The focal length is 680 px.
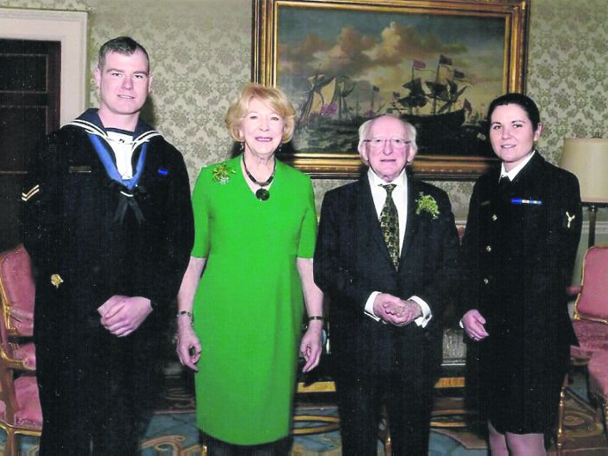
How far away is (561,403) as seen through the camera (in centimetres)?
354

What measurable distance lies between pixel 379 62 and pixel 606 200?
6.22ft

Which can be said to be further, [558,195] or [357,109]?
[357,109]

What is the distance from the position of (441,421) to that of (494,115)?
2130mm

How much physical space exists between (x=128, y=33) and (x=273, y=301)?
119 inches

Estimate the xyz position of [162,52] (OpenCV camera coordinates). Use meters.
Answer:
(-1.00, -1.25, 4.83)

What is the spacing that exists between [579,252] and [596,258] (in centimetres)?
141

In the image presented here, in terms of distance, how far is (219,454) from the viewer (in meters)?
2.51

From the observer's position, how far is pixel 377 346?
7.97ft

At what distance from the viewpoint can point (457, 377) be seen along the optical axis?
12.1 feet

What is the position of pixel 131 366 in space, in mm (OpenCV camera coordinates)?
(-586, 471, 2298)

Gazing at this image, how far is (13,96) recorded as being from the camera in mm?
4822

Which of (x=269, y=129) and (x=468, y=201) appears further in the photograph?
(x=468, y=201)

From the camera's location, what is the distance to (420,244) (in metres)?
2.45

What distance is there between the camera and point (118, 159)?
2.25 m

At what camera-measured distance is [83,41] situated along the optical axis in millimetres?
4662

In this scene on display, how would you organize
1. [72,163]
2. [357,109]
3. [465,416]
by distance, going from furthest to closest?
[357,109], [465,416], [72,163]

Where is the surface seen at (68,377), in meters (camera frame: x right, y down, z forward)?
(-0.77, 0.49, 2.21)

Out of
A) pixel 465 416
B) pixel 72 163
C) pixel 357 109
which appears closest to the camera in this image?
pixel 72 163

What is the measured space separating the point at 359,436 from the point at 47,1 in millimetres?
3728

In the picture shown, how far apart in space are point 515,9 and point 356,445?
13.1 feet

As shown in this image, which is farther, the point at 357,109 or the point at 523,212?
the point at 357,109

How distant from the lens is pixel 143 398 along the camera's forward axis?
7.73 ft
